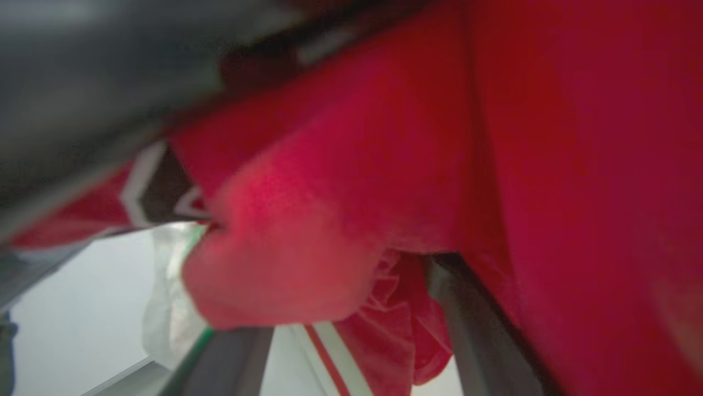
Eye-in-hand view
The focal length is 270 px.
### the point at (x=132, y=360) further than 40 cm from cam
Reply YES or NO.
YES

### Tell me how far into the scene the point at (x=123, y=268) sits, measured from the camera. Report lengths in centimeters. Round it.
47

### Does the gap between the lens and the point at (x=121, y=282) exceed 20 cm? Reply YES or NO.
YES

### Let me know whether the point at (x=136, y=270) is farther from the camera than 40 cm. Reply YES or NO.
YES

### how far is the point at (x=136, y=270) from the point at (x=104, y=317) in real life
Report lengths in centimeters. Round it.
12

### how far away is the point at (x=126, y=298) from the camera in this shot
Report lengths in centimeters. Round it.
48

### Let me know the depth of the point at (x=104, y=317). Report lengths in centimeters. Round it.
49

### Please report the distance between the lens and the point at (x=109, y=348). Report lengths in centimeters. Round it.
50

